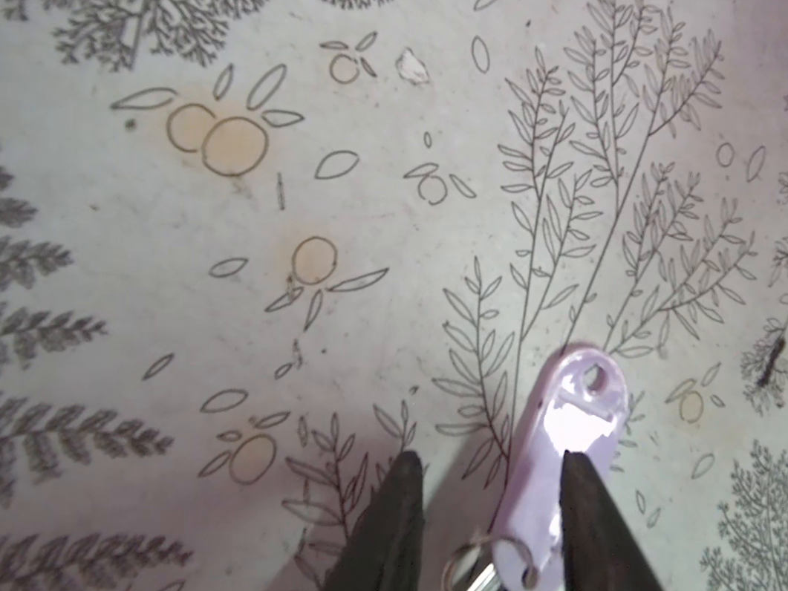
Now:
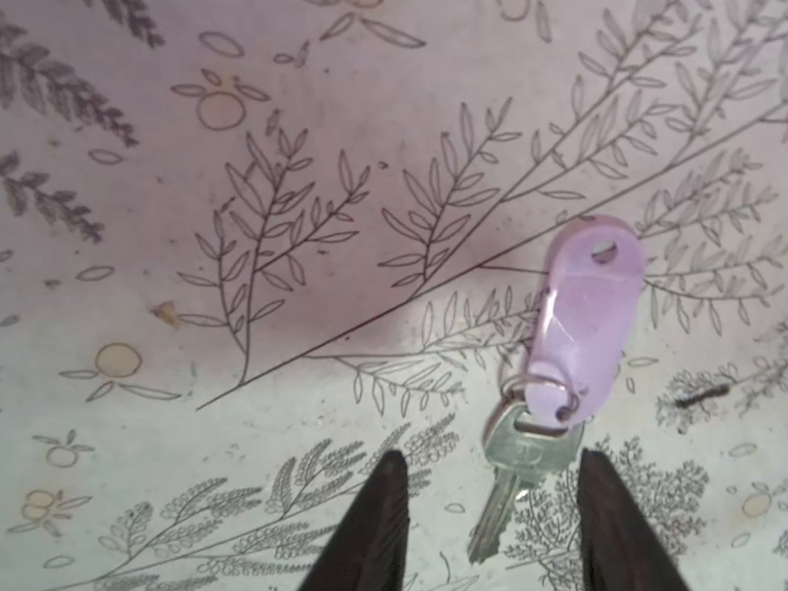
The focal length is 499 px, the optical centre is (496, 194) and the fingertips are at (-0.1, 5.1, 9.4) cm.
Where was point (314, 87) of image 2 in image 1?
[321, 372]
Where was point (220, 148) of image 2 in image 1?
[270, 493]
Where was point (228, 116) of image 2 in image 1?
[261, 458]
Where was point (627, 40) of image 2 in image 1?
[527, 153]
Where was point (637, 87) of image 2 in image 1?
[556, 178]
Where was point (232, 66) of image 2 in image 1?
[243, 412]
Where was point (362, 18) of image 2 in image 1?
[327, 288]
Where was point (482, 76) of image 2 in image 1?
[444, 258]
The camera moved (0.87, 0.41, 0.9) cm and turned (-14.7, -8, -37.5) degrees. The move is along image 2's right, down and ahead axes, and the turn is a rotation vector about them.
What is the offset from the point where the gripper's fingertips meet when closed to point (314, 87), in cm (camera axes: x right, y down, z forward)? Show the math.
Match in image 1: (321, 372)
Lens distortion: small, but non-square pixels can throw off triangulation
Depth ≈ 9.2 cm
Right of the camera ≈ -3.3 cm
Down from the camera ≈ -1.8 cm
From the fingertips = (right, down, depth) - fingertips = (-3.3, -1.8, 9.2) - (-0.1, 5.1, 9.4) = (-3.2, -6.9, -0.2) cm
Between the fingers? no
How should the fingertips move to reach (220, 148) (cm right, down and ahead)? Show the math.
Match in image 1: (270, 493)
Lens distortion: small, but non-square pixels can throw off triangulation
Depth ≈ 9.3 cm
Right of the camera = (x - centre x) × depth / focal length = (220 - 496) × 9.3 / 499 = -5.1 cm
Down from the camera = (y - centre y) × depth / focal length = (148 - 194) × 9.3 / 499 = -0.9 cm
From the fingertips = (right, down, depth) - fingertips = (-5.1, -0.9, 9.3) - (-0.1, 5.1, 9.4) = (-5.0, -6.0, -0.1) cm
Between the fingers? no
